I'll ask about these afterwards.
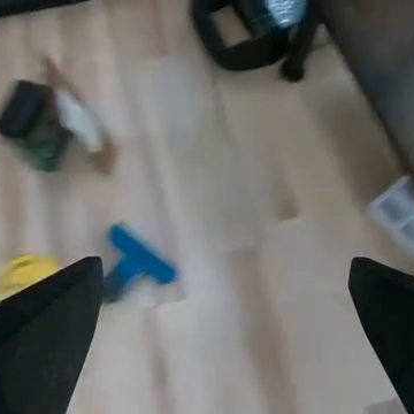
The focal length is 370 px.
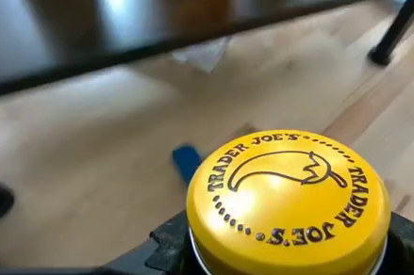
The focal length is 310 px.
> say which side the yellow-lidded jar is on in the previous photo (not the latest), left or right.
Left
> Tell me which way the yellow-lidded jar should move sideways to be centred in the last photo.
Left
